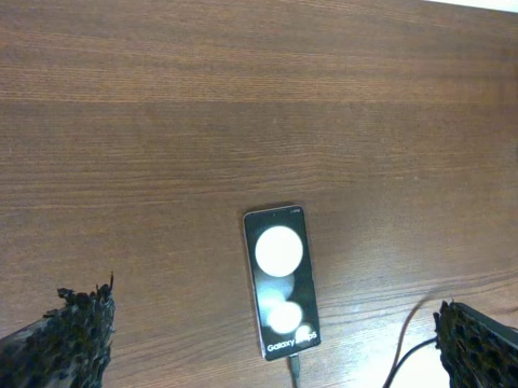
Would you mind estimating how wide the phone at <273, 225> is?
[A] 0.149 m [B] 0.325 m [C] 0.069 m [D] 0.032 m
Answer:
C
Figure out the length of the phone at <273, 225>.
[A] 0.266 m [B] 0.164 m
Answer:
B
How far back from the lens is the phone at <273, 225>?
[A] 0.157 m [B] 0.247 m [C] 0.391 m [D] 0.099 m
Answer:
C
